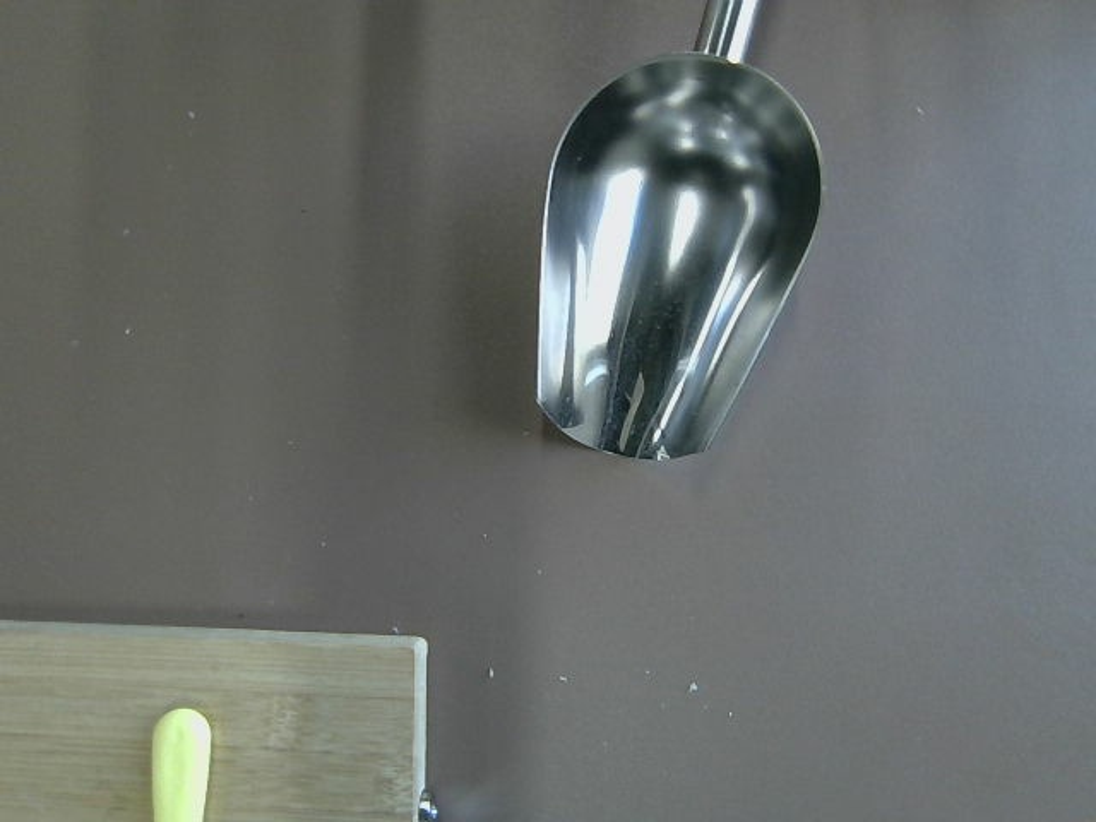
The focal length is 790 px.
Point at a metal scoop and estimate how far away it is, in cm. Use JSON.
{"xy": [687, 180], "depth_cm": 29.4}
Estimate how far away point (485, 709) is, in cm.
32.0
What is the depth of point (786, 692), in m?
0.31
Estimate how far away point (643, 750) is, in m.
0.32
